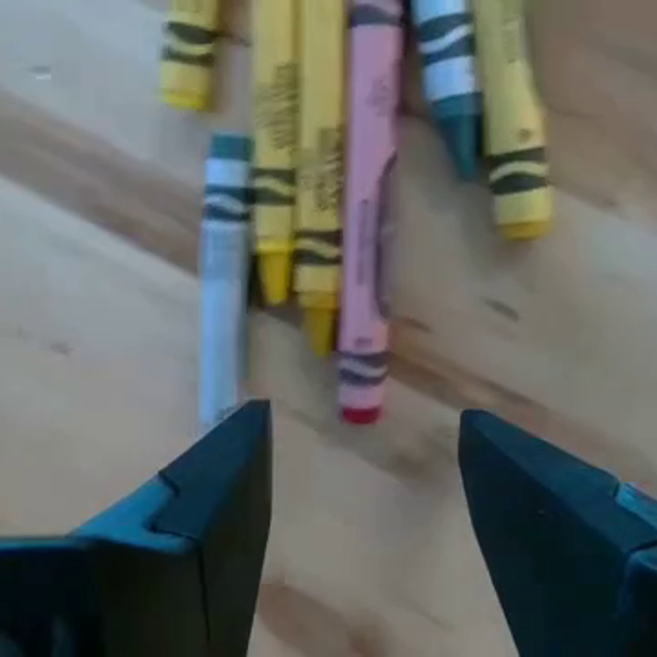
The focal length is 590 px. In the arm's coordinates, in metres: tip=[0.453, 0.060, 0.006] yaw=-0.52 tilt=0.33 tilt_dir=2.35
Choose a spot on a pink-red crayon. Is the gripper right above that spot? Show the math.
Pink-red crayon: at (369, 331)
Going straight down, the gripper lands at: (389, 414)
Offset right in the image: about -0.004 m
Offset up in the image: about 0.016 m
Image right, in the arm's axes = (cos(yaw), sin(yaw)) = (cos(-0.52), sin(-0.52)) = (0.868, -0.497)
Image up, in the arm's axes = (-sin(yaw), cos(yaw)) = (0.497, 0.868)
Move = offset right * image right + offset up * image up = -0.004 * (0.868, -0.497) + 0.016 * (0.497, 0.868) = (0.004, 0.016) m
Target = tip + move = (0.453, 0.060) + (0.004, 0.016) = (0.457, 0.076) m
Length of the move = sqrt(0.004^2 + 0.016^2) = 0.016 m
Lined up (within 0.02 m)? 0.016 < 0.02, so yes
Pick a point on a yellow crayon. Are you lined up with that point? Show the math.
Yellow crayon: at (515, 117)
Going straight down, the gripper lands at: (389, 414)
Offset right in the image: about 0.020 m
Offset up in the image: about 0.054 m
Image right, in the arm's axes = (cos(yaw), sin(yaw)) = (cos(-0.52), sin(-0.52)) = (0.868, -0.497)
Image up, in the arm's axes = (-sin(yaw), cos(yaw)) = (0.497, 0.868)
Move = offset right * image right + offset up * image up = 0.020 * (0.868, -0.497) + 0.054 * (0.497, 0.868) = (0.044, 0.037) m
Target = tip + move = (0.453, 0.060) + (0.044, 0.037) = (0.497, 0.097) m
Length of the move = sqrt(0.044^2 + 0.037^2) = 0.057 m
Lined up (within 0.02 m)? 0.057 >= 0.02, so no
